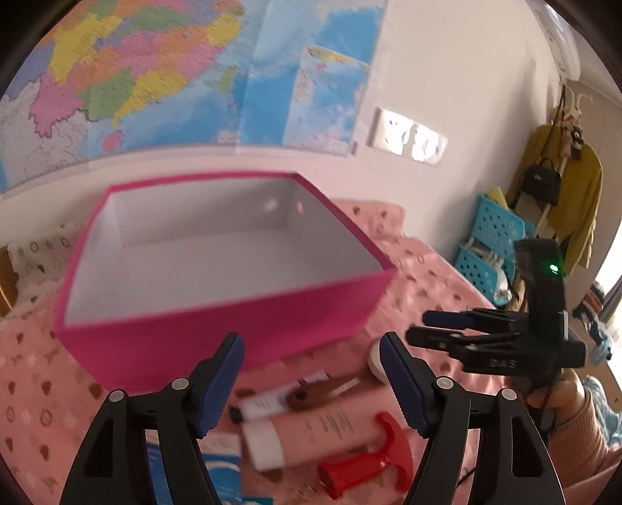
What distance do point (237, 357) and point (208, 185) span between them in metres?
0.285

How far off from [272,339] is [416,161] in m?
0.519

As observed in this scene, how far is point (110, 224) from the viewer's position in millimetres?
229

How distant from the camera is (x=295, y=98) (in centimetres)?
30.1

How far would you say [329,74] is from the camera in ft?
0.951

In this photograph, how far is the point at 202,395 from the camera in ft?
0.219

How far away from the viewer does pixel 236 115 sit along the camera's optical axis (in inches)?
11.17

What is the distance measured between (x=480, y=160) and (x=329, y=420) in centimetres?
84.5

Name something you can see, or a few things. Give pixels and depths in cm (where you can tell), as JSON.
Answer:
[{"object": "open pink box", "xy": [217, 334]}, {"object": "small white tube", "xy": [264, 404], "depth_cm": 17.4}, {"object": "pink tube", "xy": [311, 431], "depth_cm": 15.6}, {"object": "map", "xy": [136, 77]}, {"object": "yellow coat", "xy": [575, 202]}]

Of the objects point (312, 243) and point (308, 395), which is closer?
point (308, 395)

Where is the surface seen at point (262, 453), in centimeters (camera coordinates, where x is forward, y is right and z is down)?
(13.3, -3.5, 12.9)

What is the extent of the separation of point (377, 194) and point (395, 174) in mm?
66

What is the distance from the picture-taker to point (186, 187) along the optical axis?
28.7 cm

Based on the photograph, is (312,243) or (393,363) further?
(312,243)

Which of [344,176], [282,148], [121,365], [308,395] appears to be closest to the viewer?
[121,365]

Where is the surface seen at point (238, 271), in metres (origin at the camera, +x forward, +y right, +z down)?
(0.313, -0.100, -0.002)

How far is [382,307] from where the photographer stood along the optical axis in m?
0.322

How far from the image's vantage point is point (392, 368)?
9.3 cm
